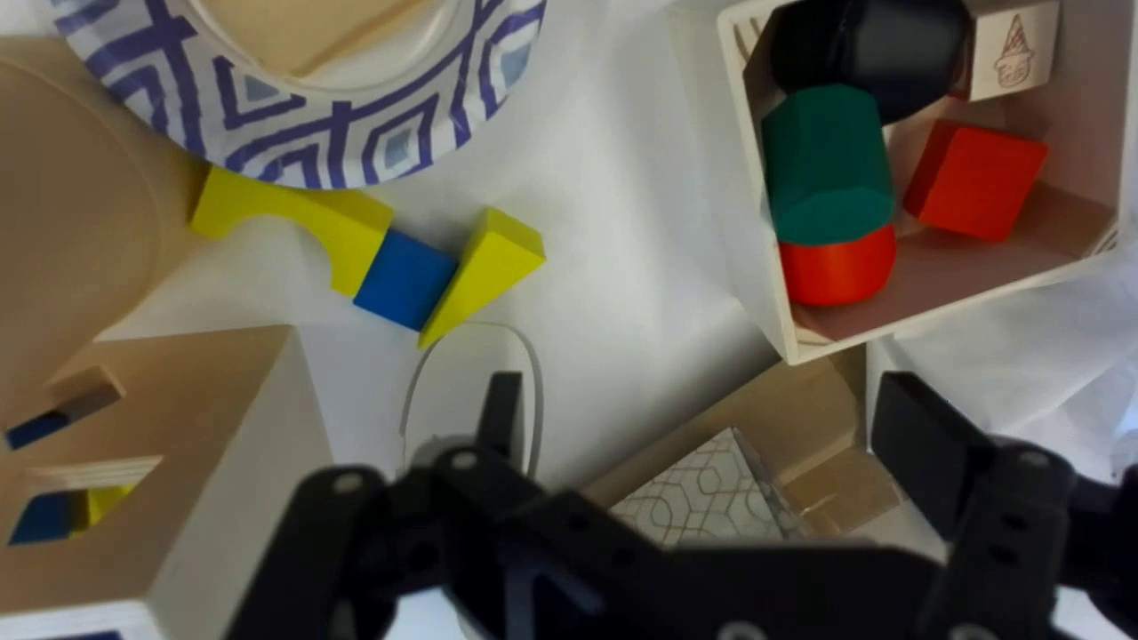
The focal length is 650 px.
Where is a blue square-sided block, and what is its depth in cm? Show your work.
Location: (406, 280)
Edges: (372, 265), (440, 298)
Size in the image = sqrt((440 - 372)^2 + (298 - 265)^2) = 76 px
Real size: about 2.9 cm
Distance from the camera = focal length * real size / size in the image = 650 * 2.9 / 76 = 24.8 cm
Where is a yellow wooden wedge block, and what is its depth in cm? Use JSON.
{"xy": [489, 268], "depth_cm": 24.9}
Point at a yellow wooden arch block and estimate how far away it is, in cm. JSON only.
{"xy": [333, 216], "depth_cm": 23.0}
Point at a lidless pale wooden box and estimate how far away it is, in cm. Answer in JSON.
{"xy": [960, 300], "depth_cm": 24.8}
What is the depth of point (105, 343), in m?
0.272
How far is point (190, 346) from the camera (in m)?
0.265
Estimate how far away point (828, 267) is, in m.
0.244
